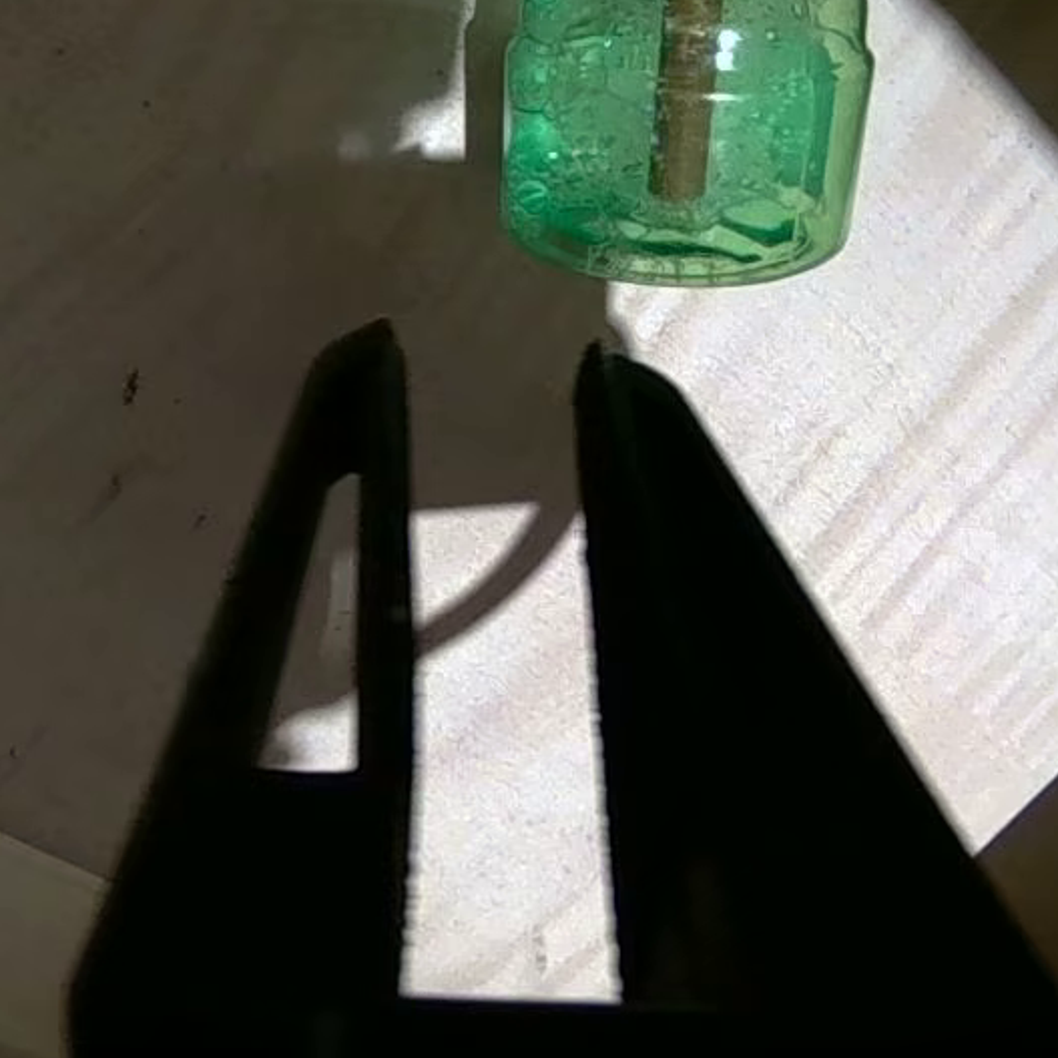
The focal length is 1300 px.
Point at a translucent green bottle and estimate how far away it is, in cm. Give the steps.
Location: (687, 67)
Edge pixels: (508, 106), (864, 106)
Span in pixels = 864 - 508 = 356 px
Real span ~ 4.1 cm
Distance = focal length * real span / span in pixels = 1300 * 4.1 / 356 = 15.0 cm
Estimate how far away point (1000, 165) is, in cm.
18.8
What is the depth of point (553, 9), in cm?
15.1
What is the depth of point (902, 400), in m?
0.201
